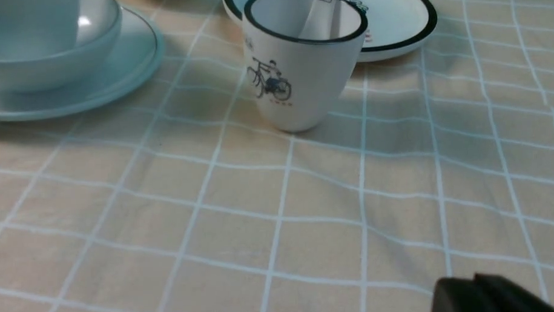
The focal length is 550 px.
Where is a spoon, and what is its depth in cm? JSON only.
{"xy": [316, 30], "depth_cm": 37.0}
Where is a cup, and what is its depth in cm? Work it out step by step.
Pixel: (300, 68)
Edges: (244, 47), (351, 74)
Size in the image = √((351 - 244)² + (74 - 47)²) = 110 px
Actual size ≈ 6.9 cm
Depth = focal length × actual size / size in the image = 550 × 6.9 / 110 = 34.5 cm
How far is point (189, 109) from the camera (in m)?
0.388
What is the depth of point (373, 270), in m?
0.293
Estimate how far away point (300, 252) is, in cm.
29.8
